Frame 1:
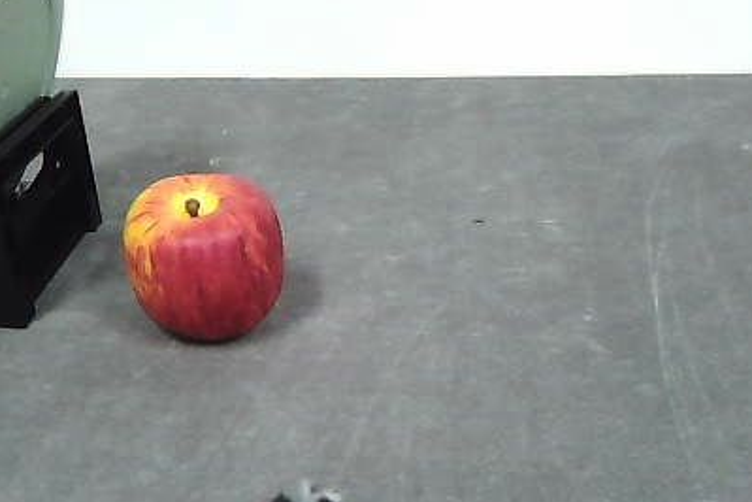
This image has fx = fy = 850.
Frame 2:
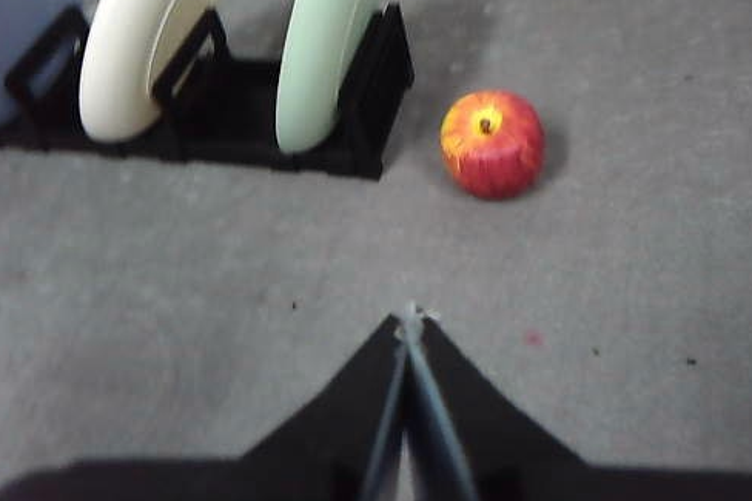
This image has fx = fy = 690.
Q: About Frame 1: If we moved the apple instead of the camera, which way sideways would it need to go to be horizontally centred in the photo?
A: right
